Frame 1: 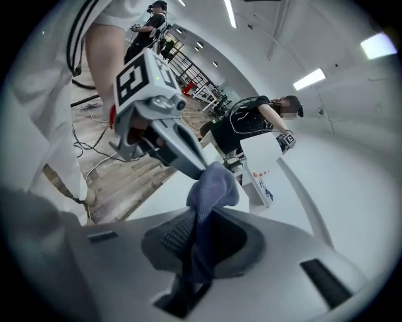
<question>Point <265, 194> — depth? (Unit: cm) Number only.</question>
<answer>161.1</answer>
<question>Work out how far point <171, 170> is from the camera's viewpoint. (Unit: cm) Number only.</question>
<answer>125.4</answer>
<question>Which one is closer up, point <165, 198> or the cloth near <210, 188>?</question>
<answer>cloth near <210, 188></answer>
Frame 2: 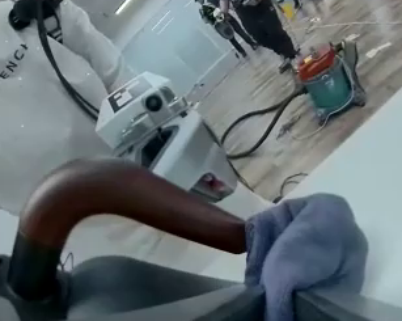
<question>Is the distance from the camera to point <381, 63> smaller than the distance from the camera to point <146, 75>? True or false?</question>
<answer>False</answer>
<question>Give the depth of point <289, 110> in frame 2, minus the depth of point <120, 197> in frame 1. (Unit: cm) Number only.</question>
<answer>100.5</answer>
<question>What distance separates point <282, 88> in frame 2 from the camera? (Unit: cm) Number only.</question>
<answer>200.1</answer>
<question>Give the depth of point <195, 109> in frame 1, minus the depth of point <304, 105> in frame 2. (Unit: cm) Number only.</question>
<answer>152.3</answer>
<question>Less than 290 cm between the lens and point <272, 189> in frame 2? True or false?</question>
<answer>True</answer>
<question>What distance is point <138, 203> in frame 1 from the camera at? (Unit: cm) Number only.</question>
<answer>75.5</answer>
